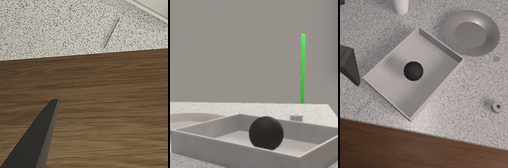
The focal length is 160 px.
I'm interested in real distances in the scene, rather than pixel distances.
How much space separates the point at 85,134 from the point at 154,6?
45.1cm

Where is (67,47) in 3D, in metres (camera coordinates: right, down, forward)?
(-0.030, -0.065, 0.295)

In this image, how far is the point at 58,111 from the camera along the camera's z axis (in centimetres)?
68.0

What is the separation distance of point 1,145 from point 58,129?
0.201 metres

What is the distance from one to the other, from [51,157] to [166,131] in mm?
384

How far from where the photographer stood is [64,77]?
2.862 feet

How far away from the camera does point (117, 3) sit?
247 mm

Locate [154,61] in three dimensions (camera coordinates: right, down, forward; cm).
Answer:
(38.8, -12.3, 89.6)

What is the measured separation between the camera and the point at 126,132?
557 mm

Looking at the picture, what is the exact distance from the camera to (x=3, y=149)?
1.853 ft

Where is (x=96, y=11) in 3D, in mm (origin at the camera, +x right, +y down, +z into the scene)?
(20, -113, 255)

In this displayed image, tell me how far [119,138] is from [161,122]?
0.544ft

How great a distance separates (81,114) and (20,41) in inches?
16.46

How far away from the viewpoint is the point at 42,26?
10.83 inches

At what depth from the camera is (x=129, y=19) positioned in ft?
0.849

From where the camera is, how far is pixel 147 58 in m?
0.927

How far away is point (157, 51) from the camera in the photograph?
983 millimetres

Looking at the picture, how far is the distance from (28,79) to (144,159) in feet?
2.258
